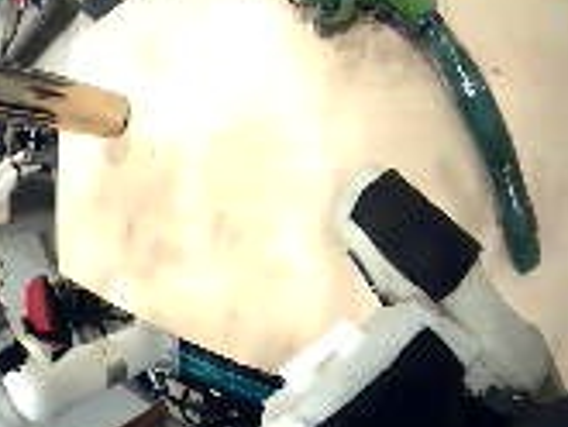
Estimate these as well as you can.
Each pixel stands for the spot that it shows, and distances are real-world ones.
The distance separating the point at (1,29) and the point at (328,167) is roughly 6.256m.
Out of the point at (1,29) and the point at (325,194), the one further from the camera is the point at (1,29).
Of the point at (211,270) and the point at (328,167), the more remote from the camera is the point at (211,270).
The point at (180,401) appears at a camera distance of 0.508m.
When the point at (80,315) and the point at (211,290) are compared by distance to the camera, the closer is the point at (211,290).
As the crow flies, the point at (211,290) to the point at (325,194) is 0.243m.
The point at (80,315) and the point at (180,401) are 1.895m apart.
